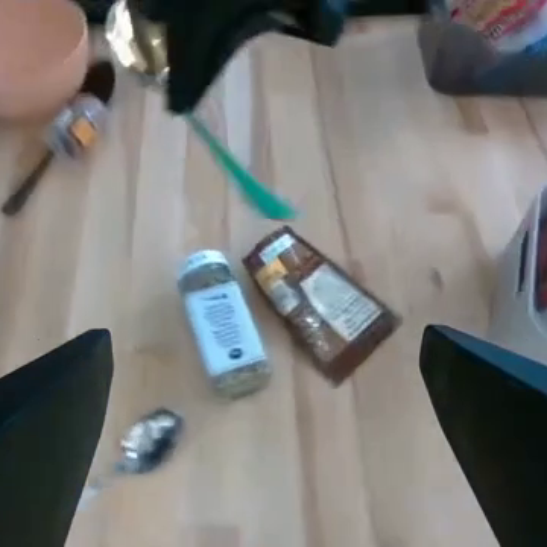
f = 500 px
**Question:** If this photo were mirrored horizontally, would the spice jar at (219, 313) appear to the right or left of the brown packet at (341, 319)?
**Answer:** right

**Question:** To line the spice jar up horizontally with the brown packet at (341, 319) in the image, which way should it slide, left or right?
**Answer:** right

